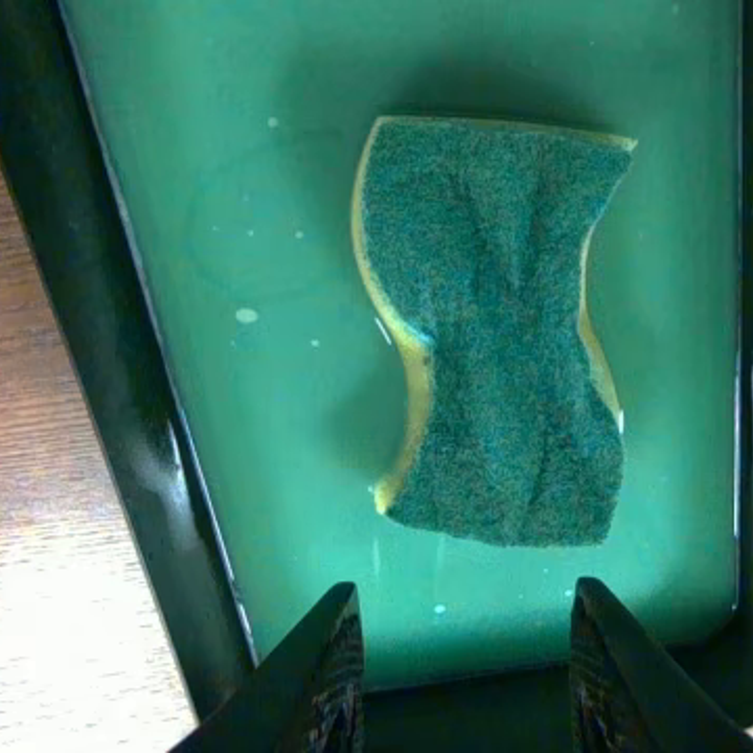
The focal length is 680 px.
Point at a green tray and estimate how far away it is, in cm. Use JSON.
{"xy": [747, 666], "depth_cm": 23.0}
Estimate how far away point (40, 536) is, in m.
0.225
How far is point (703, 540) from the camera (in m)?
0.234
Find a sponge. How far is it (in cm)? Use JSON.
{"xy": [482, 191], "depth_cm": 16.8}
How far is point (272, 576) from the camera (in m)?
0.230
